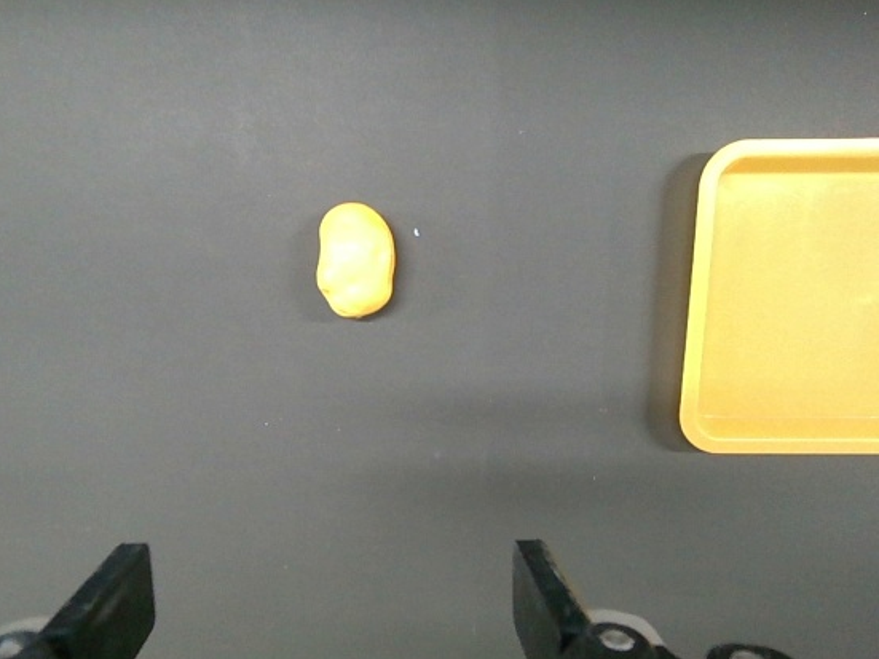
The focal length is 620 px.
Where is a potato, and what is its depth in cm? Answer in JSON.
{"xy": [356, 238], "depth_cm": 50.1}
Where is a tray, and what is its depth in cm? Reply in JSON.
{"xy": [780, 353], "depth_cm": 54.4}
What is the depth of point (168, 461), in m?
0.58
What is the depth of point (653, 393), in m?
0.56
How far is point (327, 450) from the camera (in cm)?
57.8
